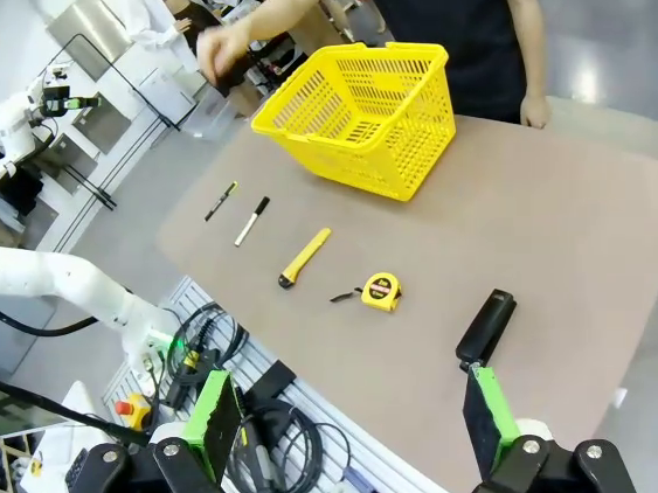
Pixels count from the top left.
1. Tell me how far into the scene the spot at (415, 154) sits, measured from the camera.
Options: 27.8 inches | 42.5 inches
27.8 inches
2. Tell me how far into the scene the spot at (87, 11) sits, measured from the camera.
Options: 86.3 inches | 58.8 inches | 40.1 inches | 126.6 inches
126.6 inches
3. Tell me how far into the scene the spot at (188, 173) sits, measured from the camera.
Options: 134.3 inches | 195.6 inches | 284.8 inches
134.3 inches
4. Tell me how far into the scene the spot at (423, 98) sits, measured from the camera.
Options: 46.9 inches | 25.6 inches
25.6 inches
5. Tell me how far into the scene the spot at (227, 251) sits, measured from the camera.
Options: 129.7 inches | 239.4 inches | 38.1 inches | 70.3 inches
38.1 inches
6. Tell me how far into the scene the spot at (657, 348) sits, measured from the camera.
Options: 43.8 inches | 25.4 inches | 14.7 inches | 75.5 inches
43.8 inches
